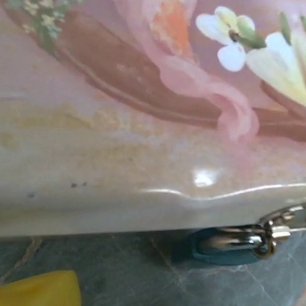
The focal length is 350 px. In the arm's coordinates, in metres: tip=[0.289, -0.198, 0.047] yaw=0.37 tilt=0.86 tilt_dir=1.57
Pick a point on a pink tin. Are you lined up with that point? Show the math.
Pink tin: pixel (97, 167)
Going straight down, the gripper lands at: (163, 285)
Offset right in the picture ≈ -0.033 m
Offset up in the picture ≈ 0.016 m
Picture right, in the arm's axes = (cos(yaw), sin(yaw)) = (cos(0.37), sin(0.37)) = (0.932, 0.362)
Picture up, in the arm's axes = (-sin(yaw), cos(yaw)) = (-0.362, 0.932)
Move = offset right × picture right + offset up × picture up = -0.033 × (0.932, 0.362) + 0.016 × (-0.362, 0.932) = (-0.037, 0.003) m
New position = tip + move = (0.289, -0.198) + (-0.037, 0.003) = (0.252, -0.195) m
Distance to move = √((-0.037)² + 0.003²) = 0.037 m
Lined up (within 0.02 m)? 0.037 ≥ 0.02, so no
